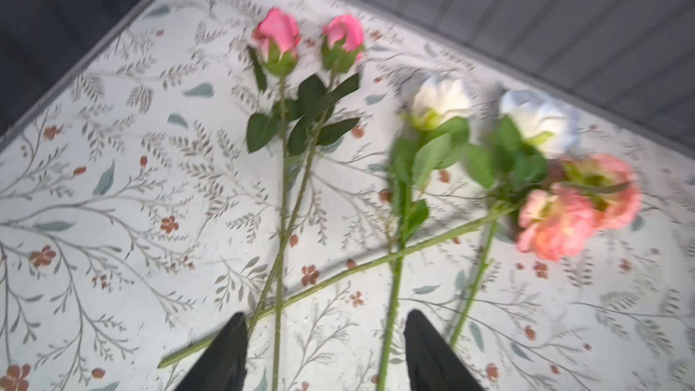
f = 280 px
**Question:** For someone looking through this camera's viewfinder, is the white rose located at (544, 119) on their right or left?
**Answer:** right

**Question:** Which word, right or left, makes 'the pink rose located at (557, 215) is not to the ___ of the gripper' true from the camera's view?
**Answer:** left

**Question:** Gust hitting the white rose located at (544, 119) on its outward-facing side: would it move right or left in the photo?
**Answer:** left

